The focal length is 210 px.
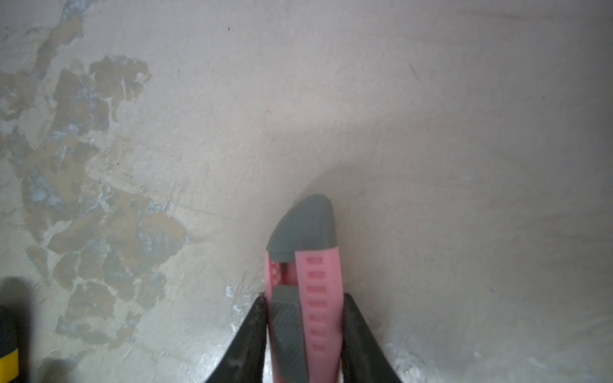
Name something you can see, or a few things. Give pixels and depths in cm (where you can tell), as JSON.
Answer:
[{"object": "table", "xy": [431, 132], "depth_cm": 9.9}, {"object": "pink art knife", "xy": [318, 265]}]

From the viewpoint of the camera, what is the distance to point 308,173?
0.105 m

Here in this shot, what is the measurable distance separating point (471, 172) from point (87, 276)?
202 millimetres

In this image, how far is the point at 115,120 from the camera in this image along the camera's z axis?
11.9 cm

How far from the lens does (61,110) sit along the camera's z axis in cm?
12.4

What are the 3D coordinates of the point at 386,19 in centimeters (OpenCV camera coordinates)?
(4.0, -7.7, 10.4)

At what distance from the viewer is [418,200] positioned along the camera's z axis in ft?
0.324

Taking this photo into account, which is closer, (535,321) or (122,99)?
(535,321)

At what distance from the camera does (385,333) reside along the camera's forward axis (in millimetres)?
98

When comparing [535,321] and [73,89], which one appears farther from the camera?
[73,89]

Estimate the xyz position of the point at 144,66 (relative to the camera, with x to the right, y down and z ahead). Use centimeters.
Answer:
(-8.7, -6.3, 11.9)

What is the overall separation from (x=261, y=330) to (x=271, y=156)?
70 millimetres

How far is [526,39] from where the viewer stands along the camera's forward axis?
0.096m

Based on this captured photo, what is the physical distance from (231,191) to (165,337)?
0.078m

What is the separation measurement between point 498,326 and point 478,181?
59 millimetres

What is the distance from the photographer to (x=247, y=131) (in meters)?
0.110

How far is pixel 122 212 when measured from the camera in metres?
0.116
